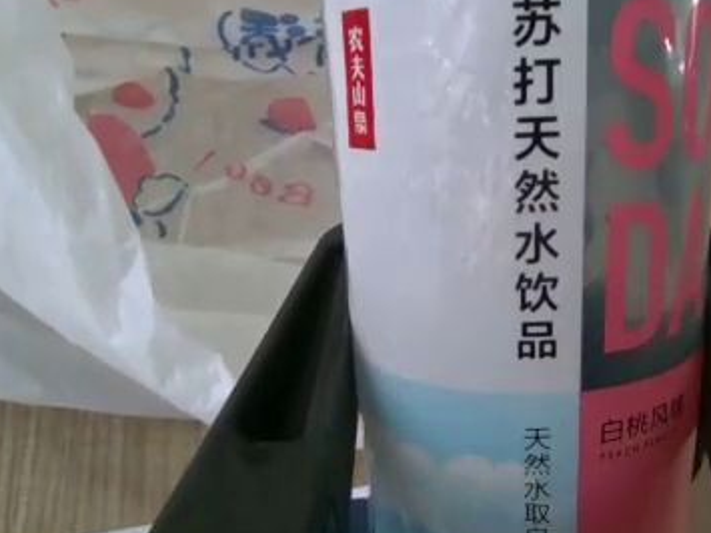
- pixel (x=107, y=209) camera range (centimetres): 21
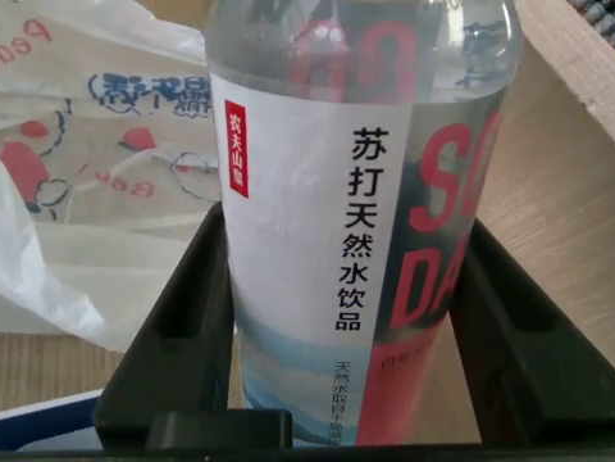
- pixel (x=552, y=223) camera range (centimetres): 39
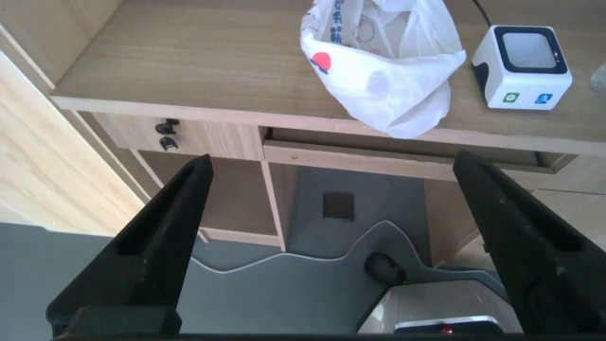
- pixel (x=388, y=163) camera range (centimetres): 55
